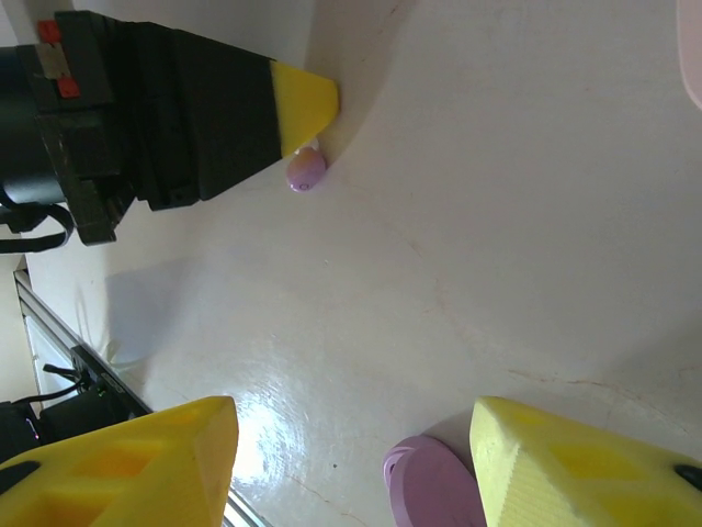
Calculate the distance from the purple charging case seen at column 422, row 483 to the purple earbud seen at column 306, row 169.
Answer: Roughly 5.7 inches
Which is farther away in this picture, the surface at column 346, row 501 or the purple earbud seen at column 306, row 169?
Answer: The surface at column 346, row 501
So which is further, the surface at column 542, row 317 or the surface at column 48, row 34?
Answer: The surface at column 542, row 317
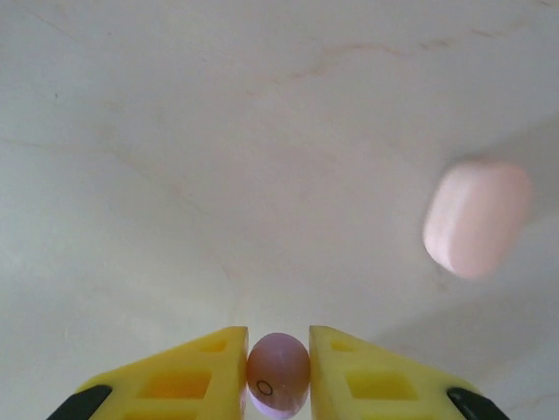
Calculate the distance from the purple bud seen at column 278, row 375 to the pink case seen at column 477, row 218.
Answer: Roughly 5.4 inches
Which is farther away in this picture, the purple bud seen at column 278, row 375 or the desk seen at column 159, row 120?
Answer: The desk
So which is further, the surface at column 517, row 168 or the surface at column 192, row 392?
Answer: The surface at column 517, row 168
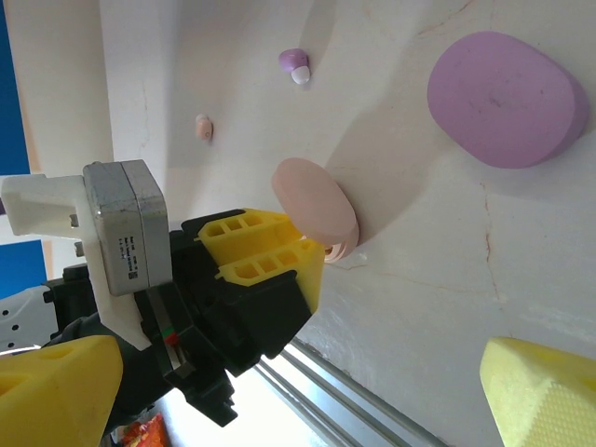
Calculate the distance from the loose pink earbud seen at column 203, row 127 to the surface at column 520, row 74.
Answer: Roughly 11.4 inches
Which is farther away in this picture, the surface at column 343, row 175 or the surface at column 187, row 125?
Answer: The surface at column 187, row 125
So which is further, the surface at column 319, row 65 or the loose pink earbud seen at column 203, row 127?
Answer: The loose pink earbud seen at column 203, row 127
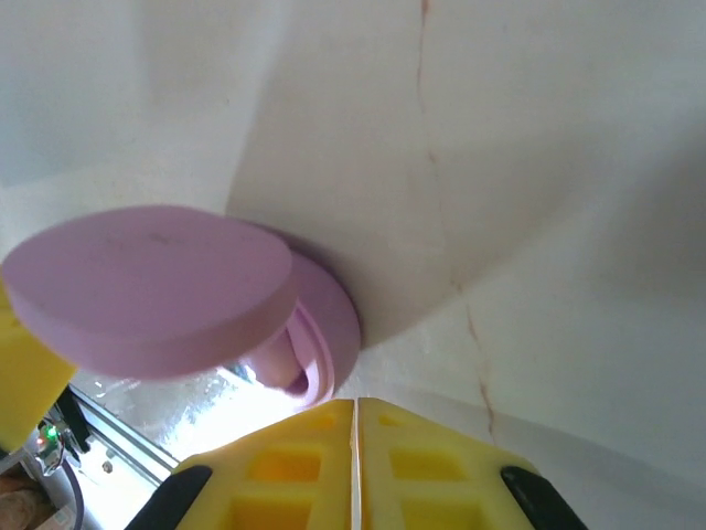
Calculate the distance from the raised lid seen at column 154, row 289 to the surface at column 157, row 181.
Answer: Roughly 2.9 inches
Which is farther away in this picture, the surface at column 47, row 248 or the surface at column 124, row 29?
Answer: The surface at column 124, row 29
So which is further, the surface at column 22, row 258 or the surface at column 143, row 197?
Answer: The surface at column 143, row 197
